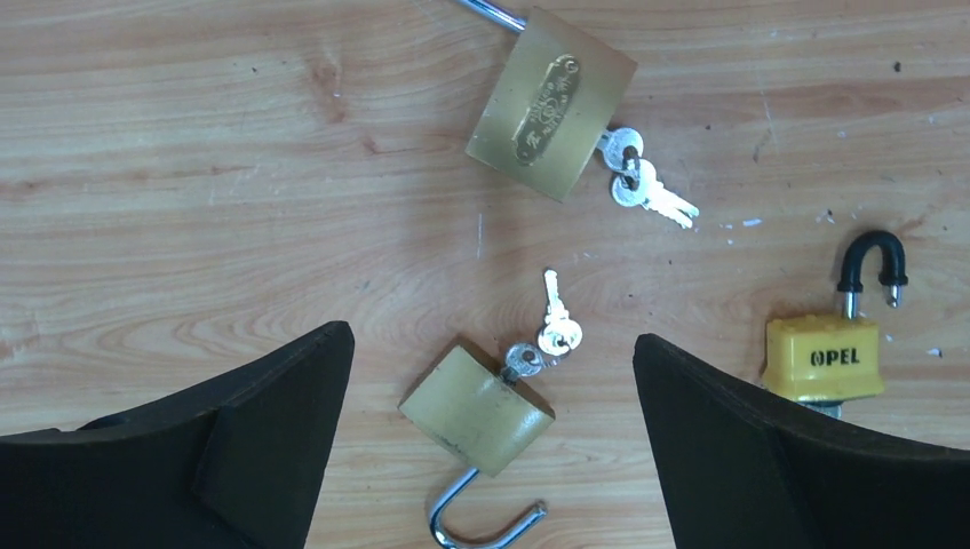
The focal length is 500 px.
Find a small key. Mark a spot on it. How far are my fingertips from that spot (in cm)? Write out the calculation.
Where the fingertips would meet: at (491, 341), depth ≈ 14.9 cm
Small key: at (618, 140), depth ≈ 22.0 cm
Forward = object depth - fingertip depth = 22.0 - 14.9 = 7.1 cm
Right of the fingertips ≈ 5.6 cm
Down from the fingertips ≈ -8.1 cm
Straight-line distance = √(forward² + right² + down²) = √(7.1² + 5.6² + (-8.1)²) = 12.1 cm
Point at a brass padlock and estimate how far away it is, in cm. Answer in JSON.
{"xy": [567, 74], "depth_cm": 20.5}
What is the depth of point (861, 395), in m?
0.230
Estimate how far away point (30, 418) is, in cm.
27.6
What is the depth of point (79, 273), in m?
0.251
